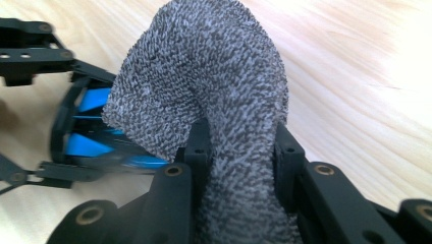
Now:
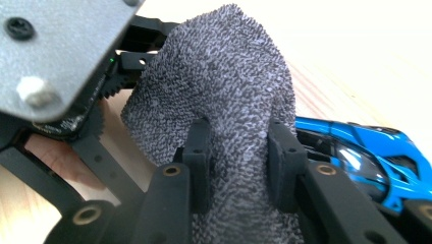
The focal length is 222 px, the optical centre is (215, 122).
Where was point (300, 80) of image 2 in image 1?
hidden
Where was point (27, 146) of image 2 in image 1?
out of view
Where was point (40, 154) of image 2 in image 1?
out of view
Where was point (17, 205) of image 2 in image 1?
out of view
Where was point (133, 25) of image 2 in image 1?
out of view
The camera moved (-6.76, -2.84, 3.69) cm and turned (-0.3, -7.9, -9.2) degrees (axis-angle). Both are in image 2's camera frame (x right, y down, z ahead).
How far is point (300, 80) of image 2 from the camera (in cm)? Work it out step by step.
Match in image 1: hidden, so can't triangulate
Estimated depth ~ 17.0 cm
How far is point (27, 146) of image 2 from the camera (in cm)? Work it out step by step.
Match in image 1: out of view, so can't triangulate
Estimated depth ~ 8.5 cm
